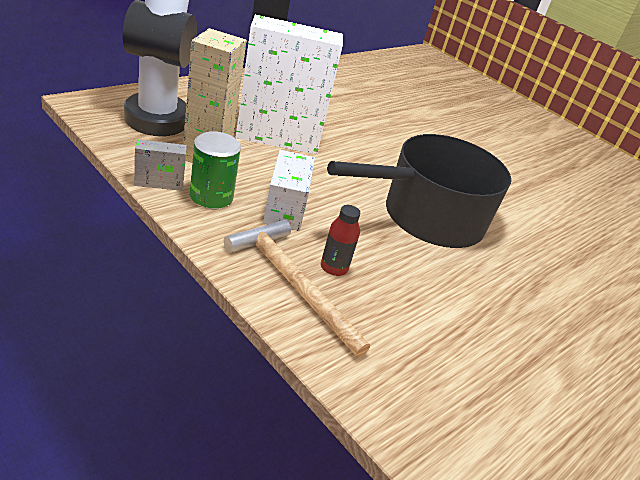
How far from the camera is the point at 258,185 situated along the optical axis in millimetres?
1101

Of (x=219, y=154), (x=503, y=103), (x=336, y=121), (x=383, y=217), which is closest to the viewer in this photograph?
(x=219, y=154)

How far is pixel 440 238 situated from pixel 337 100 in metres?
0.539

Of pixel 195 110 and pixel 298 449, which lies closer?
pixel 195 110

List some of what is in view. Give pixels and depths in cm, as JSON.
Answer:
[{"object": "box", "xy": [213, 85], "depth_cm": 101.3}]

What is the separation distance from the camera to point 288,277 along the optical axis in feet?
2.956

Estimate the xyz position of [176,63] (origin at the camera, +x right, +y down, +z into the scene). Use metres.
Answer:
(-0.256, -0.315, 1.088)

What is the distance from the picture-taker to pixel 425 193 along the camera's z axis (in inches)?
40.26

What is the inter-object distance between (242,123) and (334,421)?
657 mm

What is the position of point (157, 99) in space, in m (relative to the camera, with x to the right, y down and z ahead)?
(-0.303, -0.262, 1.138)

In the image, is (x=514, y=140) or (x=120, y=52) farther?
(x=120, y=52)

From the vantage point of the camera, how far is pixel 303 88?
3.755 ft

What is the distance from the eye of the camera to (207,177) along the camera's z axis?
974 mm

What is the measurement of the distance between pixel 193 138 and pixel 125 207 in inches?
42.22

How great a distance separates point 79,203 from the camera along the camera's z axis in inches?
79.82

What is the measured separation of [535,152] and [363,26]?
9.449 feet

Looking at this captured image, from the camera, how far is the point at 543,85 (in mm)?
1668

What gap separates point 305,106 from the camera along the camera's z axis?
1167 millimetres
